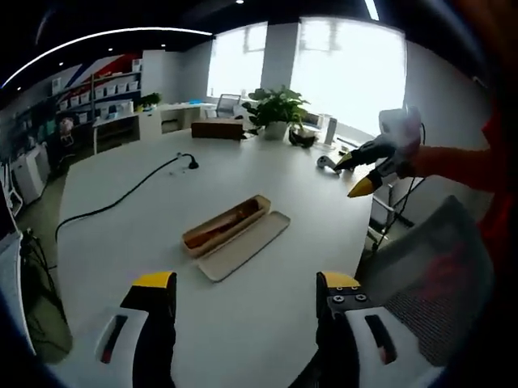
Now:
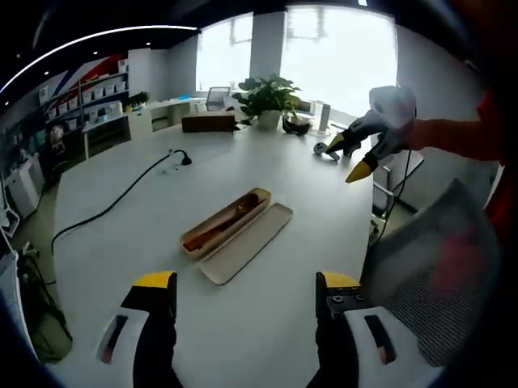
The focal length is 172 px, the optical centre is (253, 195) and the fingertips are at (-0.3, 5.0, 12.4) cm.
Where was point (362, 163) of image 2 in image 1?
[365, 179]
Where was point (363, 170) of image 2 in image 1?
[366, 185]
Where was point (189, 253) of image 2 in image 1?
[190, 250]
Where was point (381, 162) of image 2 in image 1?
[385, 179]
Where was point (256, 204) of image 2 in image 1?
[256, 210]
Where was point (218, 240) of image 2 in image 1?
[217, 240]
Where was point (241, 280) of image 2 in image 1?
[238, 277]
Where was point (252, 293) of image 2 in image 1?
[247, 291]
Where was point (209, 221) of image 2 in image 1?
[210, 223]
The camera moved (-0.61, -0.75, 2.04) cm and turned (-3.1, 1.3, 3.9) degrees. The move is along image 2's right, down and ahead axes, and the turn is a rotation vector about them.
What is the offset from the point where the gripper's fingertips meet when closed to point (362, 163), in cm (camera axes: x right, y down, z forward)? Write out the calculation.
Match in image 1: (365, 179)
Lens distortion: too large to triangulate
Depth by eye ~ 23.9 cm
Right of the camera ~ 18.0 cm
Down from the camera ~ -5.3 cm
From the fingertips = (right, down, depth) - fingertips = (18.0, -5.3, 23.9) - (-0.3, 5.0, 12.4) = (18.3, -10.3, 11.5) cm
Is that point where the fingertips would close? no
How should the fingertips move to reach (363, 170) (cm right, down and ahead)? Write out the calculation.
Match in image 1: (366, 185)
Lens distortion: too large to triangulate
Depth by eye ~ 23.7 cm
Right of the camera ~ 18.2 cm
Down from the camera ~ -4.2 cm
From the fingertips = (right, down, depth) - fingertips = (18.2, -4.2, 23.7) - (-0.3, 5.0, 12.4) = (18.5, -9.2, 11.3) cm
Is that point where the fingertips would close? no
